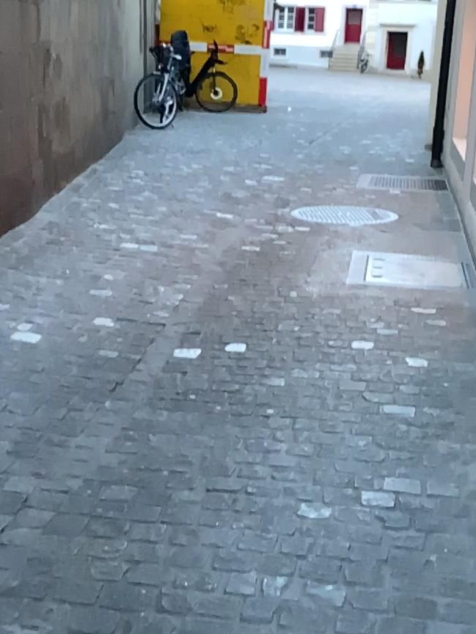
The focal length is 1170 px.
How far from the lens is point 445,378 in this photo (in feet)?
13.7

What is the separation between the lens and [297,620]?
256 centimetres

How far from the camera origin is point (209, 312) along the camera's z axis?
4.94 m

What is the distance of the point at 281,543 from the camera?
2908mm

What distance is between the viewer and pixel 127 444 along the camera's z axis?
350cm

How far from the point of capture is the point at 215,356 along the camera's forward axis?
14.3ft

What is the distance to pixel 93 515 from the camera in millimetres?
3029

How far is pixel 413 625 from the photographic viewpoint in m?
2.54

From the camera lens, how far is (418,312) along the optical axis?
5010 millimetres
